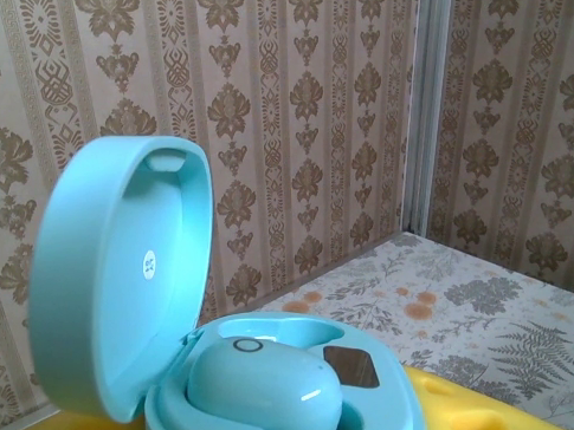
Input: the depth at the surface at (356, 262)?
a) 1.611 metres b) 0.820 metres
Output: b
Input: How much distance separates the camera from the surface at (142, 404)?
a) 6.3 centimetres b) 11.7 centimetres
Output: a
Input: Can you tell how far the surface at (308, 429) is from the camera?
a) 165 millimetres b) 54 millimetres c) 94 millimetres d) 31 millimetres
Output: b
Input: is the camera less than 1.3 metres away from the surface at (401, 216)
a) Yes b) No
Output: a
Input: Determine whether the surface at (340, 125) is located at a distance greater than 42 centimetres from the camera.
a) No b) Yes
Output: b
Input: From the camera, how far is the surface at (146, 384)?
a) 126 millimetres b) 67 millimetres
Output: b
